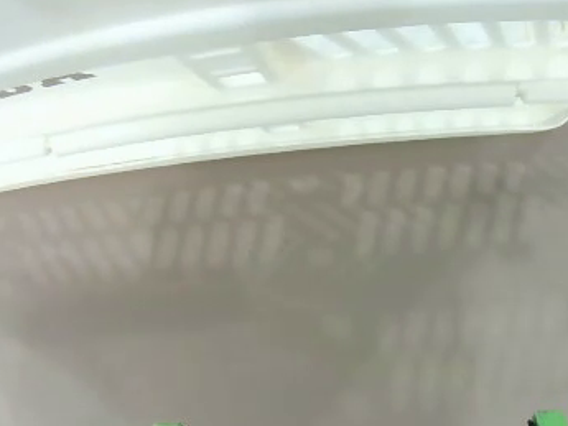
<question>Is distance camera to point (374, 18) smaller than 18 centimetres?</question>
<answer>Yes</answer>
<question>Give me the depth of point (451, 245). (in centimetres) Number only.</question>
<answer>23.5</answer>
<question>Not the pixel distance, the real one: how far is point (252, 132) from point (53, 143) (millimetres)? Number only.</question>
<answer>76</answer>
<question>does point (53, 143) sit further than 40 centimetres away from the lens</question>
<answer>No</answer>
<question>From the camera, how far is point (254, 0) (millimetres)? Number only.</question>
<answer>69</answer>
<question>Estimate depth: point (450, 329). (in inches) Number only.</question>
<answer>9.3</answer>
